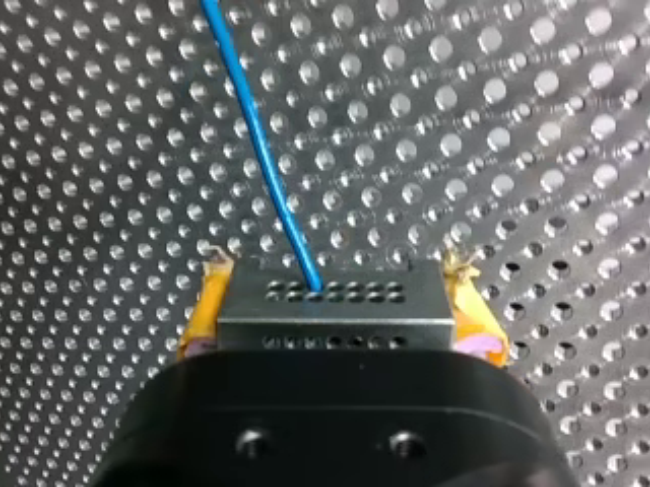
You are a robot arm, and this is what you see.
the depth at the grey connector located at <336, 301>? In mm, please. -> 117 millimetres
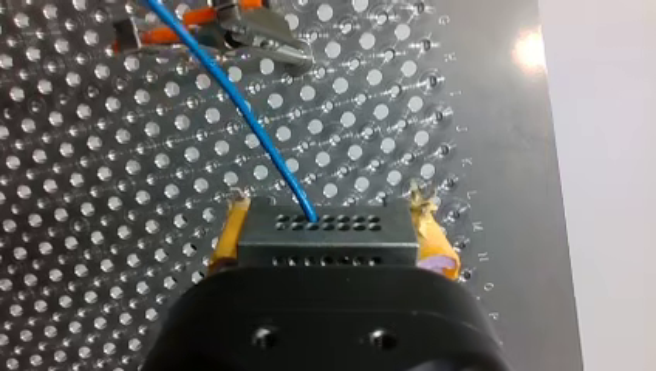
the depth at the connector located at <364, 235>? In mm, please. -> 112 millimetres
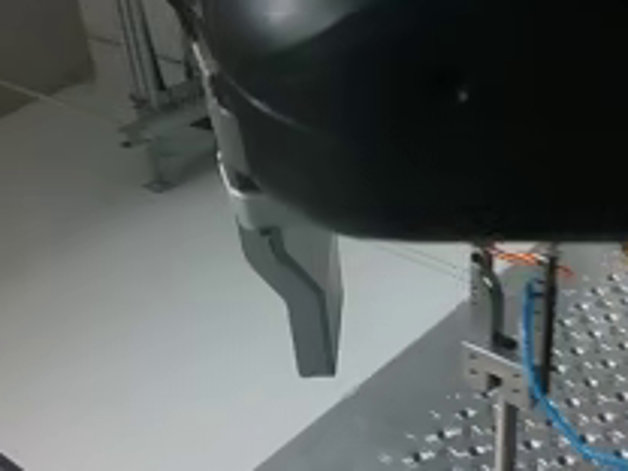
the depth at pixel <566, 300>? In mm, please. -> 553 millimetres
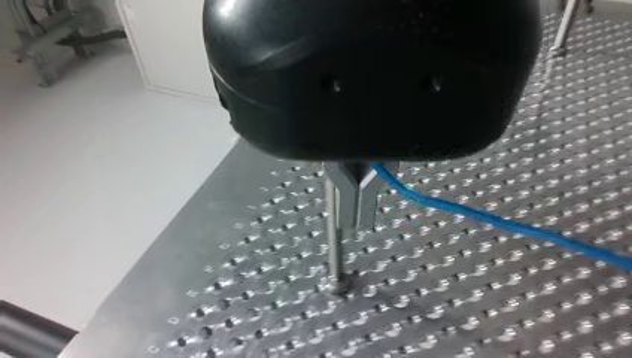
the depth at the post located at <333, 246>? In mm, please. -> 263 millimetres
